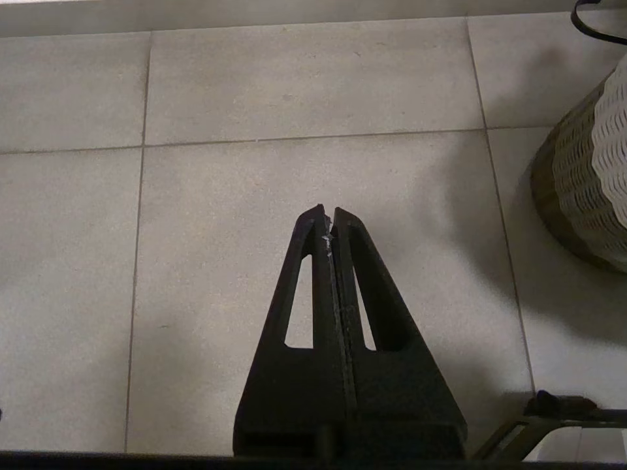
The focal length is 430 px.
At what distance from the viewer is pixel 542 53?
30.49 inches

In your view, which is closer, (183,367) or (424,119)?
(183,367)

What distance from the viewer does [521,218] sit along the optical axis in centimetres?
69.9

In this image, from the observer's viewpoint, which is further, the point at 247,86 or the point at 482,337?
the point at 247,86

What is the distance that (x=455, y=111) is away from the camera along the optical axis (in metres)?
0.744

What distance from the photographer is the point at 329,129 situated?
0.732 metres

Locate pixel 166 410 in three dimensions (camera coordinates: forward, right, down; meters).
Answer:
(0.611, -0.216, 0.259)

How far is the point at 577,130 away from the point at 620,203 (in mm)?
131

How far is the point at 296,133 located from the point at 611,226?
464 millimetres

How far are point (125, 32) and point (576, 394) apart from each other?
3.155ft

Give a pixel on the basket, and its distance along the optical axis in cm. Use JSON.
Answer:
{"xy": [623, 176], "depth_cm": 44.4}

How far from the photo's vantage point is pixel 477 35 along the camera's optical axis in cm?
78.1

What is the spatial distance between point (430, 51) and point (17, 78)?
75.0 cm

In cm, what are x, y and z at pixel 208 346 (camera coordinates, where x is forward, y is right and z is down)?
(63.6, -15.9, 17.0)

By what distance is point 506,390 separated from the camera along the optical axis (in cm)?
63.3

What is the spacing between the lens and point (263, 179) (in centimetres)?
70.7

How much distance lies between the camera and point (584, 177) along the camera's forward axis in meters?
0.518
